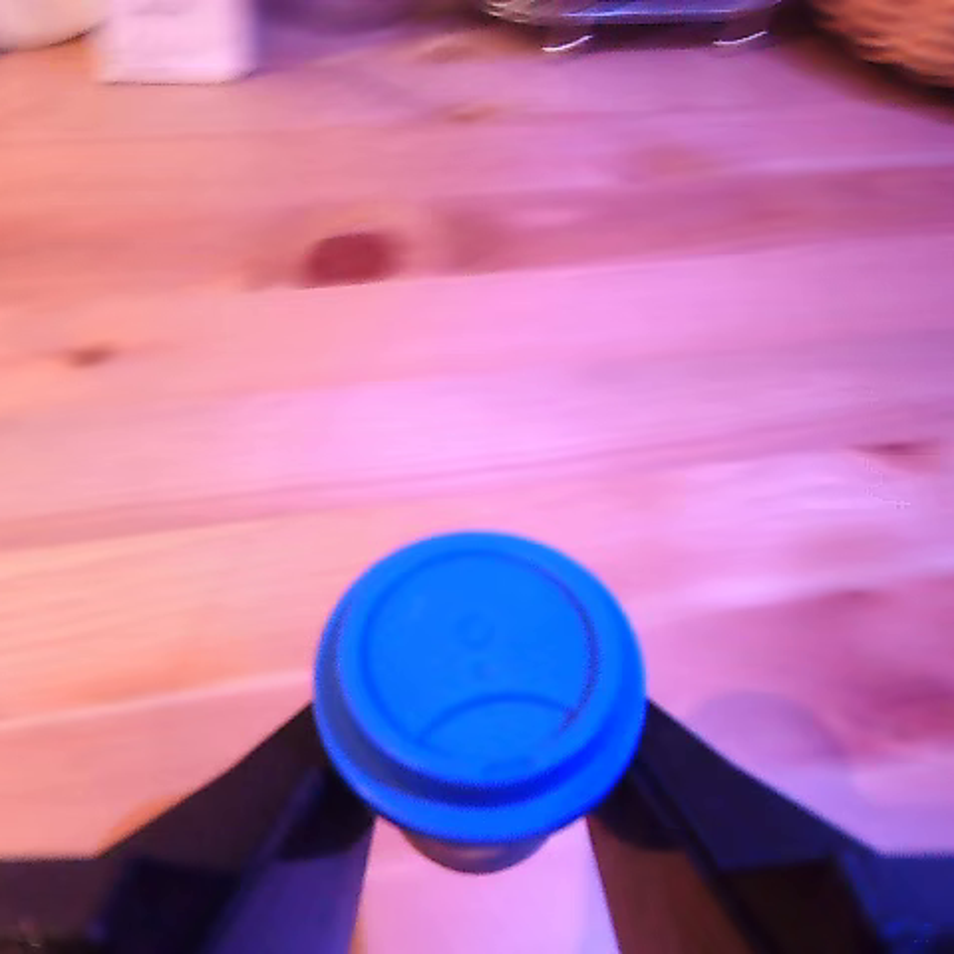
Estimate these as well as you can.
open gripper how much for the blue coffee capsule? around 3.1 cm
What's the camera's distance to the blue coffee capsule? around 8.5 cm
